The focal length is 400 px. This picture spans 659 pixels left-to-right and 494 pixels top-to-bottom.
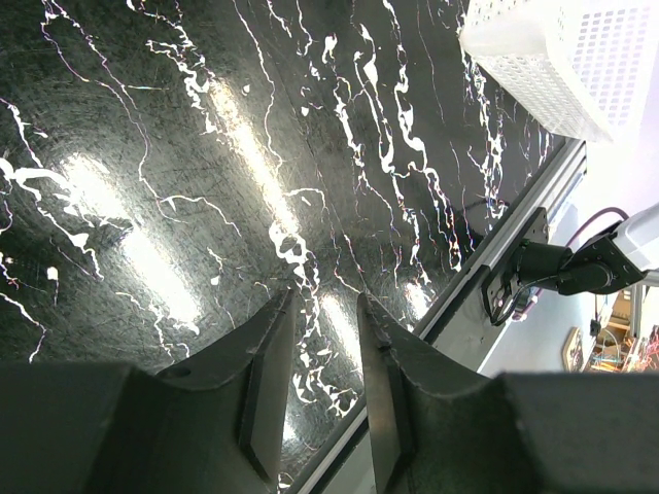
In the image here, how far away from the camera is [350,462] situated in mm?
392

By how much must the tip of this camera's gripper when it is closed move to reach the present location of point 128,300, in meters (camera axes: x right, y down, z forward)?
(-0.114, 0.009, 0.078)

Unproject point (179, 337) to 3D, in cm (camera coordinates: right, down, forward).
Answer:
(-9.5, 5.4, 25.2)

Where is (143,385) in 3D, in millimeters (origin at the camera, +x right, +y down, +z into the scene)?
(-17, 12, 36)

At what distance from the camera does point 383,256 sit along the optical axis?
1.240 ft

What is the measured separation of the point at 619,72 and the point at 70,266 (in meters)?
0.688

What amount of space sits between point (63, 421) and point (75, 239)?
206 millimetres

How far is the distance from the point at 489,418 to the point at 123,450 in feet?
0.103

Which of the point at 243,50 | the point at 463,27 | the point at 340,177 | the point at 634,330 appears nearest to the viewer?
the point at 243,50

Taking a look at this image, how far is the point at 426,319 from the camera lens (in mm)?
450

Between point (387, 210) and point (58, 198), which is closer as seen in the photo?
point (58, 198)

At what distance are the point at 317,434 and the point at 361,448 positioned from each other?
7.3cm

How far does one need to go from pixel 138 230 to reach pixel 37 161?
57 millimetres

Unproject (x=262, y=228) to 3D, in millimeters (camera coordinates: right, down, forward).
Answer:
(-48, -15, 282)

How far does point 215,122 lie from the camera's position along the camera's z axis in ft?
0.809

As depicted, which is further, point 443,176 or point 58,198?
point 443,176

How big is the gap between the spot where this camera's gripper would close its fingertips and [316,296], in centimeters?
17.9

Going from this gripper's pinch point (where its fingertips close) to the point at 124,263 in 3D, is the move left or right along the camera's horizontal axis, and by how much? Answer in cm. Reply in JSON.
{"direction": "left", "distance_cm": 11.4}

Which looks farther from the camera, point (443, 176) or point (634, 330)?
point (634, 330)

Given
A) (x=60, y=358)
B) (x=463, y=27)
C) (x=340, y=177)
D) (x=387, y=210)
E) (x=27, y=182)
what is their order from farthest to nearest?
(x=463, y=27) → (x=387, y=210) → (x=340, y=177) → (x=60, y=358) → (x=27, y=182)

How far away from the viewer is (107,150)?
0.209m

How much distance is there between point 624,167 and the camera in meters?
0.712

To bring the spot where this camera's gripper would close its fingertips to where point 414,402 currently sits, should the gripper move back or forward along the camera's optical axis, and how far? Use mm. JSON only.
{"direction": "back", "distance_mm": 101}

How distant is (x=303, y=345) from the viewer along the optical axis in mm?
326

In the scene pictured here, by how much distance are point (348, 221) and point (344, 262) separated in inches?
1.39

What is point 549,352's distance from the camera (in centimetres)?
75.9

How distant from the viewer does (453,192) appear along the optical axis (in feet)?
1.458
